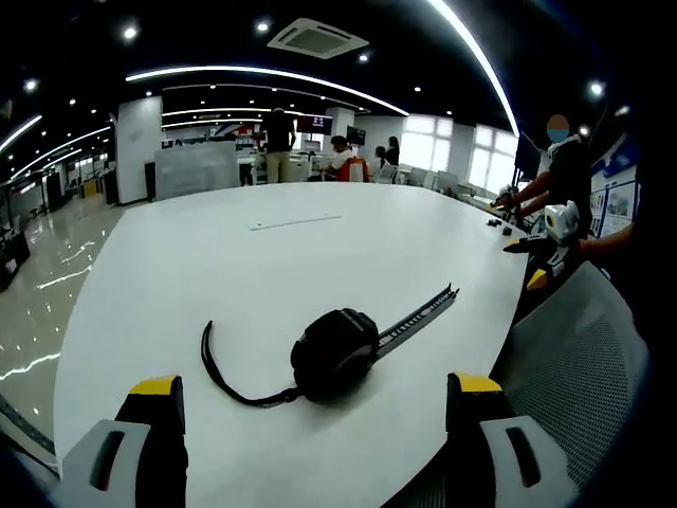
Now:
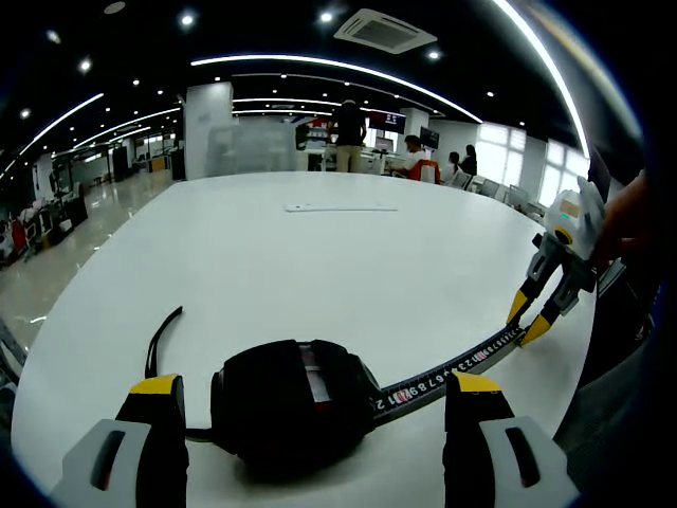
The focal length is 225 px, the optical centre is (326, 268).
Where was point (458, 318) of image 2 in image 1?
[408, 292]
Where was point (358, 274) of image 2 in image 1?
[330, 274]
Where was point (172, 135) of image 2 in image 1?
[103, 156]
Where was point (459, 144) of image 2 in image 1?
[384, 137]
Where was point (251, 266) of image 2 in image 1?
[248, 280]
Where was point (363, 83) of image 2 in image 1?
[290, 87]
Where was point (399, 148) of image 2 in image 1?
[325, 148]
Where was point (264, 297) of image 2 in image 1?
[272, 301]
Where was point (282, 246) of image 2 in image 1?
[264, 260]
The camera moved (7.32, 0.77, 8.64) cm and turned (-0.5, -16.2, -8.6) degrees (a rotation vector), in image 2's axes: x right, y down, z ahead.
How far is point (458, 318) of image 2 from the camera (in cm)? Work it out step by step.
In image 1: (408, 292)
Lens distortion: too large to triangulate
Estimated depth ≈ 22.9 cm
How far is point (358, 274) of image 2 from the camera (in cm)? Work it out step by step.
In image 1: (330, 274)
Lens distortion: small
Without the rotation = (330, 274) rotated by (0.5, 16.2, 8.6) degrees = (395, 278)
Disparity in x = 395 - 358 = 37 px
Pixels from centre = 395 - 326 = 69 px
Depth = (focal length * move right - pixels from centre * move ahead) / disparity = (225 * 7.32 - 69 * 8.64) / 37 = (1647 - 596.16) / 37 = 1050.84 / 37 = 28.4 cm
